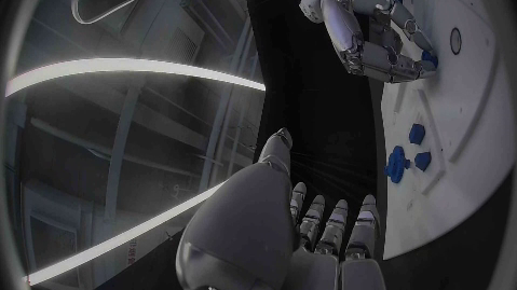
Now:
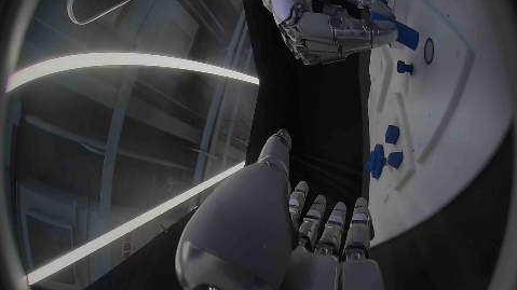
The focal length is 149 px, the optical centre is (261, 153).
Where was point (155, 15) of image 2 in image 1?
[161, 22]
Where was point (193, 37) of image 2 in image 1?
[199, 44]
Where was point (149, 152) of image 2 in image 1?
[155, 158]
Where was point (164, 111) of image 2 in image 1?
[170, 118]
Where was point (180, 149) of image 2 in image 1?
[186, 155]
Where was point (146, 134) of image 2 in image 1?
[152, 140]
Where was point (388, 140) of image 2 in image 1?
[412, 140]
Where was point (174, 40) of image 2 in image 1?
[180, 47]
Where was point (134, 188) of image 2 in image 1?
[140, 194]
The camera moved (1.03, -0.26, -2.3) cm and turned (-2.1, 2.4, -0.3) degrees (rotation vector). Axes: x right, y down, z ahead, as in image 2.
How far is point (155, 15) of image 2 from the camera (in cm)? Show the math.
Match in image 1: (161, 22)
Lens distortion: too large to triangulate
Estimated depth ≈ 152.9 cm
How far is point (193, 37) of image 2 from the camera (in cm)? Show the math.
Match in image 1: (199, 44)
Lens distortion: too large to triangulate
Estimated depth ≈ 214.1 cm
